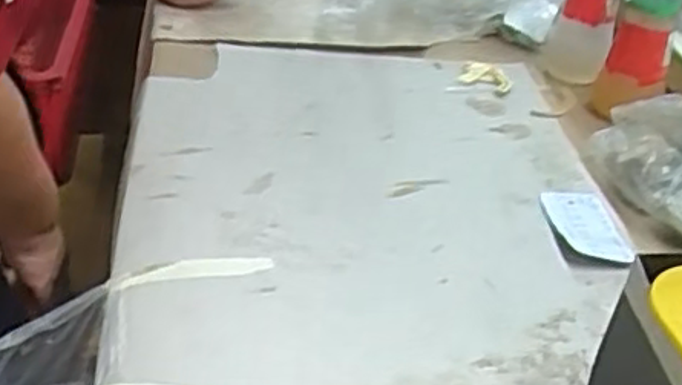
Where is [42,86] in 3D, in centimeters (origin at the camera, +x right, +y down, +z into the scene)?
(-38.9, -13.7, 119.2)

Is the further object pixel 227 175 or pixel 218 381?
pixel 227 175

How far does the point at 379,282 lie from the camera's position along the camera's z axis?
1.983 ft

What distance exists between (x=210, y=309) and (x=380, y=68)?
0.374 m

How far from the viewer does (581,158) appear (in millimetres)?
771

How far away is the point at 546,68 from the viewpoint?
90.8 centimetres

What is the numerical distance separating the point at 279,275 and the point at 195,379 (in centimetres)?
11.2

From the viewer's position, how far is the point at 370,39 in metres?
0.913

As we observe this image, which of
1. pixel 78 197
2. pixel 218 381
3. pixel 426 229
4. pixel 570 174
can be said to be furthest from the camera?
pixel 78 197

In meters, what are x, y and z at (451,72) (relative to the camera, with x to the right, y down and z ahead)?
(0.108, -0.117, 0.883)

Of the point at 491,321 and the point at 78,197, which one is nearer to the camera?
the point at 491,321

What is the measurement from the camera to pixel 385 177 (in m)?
0.716

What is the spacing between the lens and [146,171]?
2.294 ft

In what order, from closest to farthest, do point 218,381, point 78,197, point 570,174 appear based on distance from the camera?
point 218,381, point 570,174, point 78,197

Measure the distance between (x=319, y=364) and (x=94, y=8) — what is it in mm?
1198

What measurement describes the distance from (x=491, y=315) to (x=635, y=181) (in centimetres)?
19.2

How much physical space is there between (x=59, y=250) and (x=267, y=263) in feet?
0.914

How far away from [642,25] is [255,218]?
0.393 m

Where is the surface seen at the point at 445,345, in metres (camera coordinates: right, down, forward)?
(0.065, 0.095, 0.558)

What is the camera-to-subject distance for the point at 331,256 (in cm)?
62.3

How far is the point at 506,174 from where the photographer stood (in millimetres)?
733

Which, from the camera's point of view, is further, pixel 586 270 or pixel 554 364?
pixel 586 270

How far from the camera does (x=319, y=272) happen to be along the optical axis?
0.609 m
